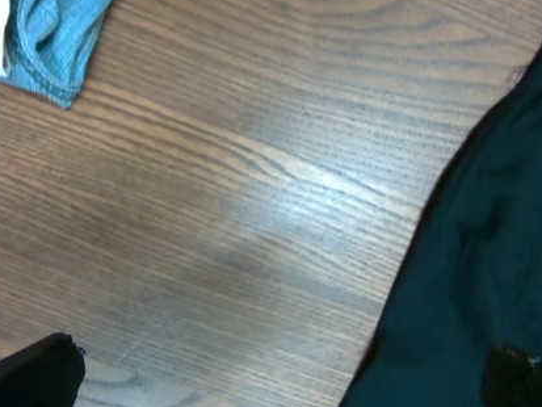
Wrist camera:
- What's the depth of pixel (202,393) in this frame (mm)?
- 269 millimetres from the camera.
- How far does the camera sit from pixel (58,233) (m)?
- About 0.261 metres from the camera.
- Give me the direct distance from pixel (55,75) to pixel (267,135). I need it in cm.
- They're about 12.2 centimetres apart.
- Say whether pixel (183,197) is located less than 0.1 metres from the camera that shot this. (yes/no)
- no
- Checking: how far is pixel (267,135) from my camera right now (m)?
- About 0.270 metres from the camera.
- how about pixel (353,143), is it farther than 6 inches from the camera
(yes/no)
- yes
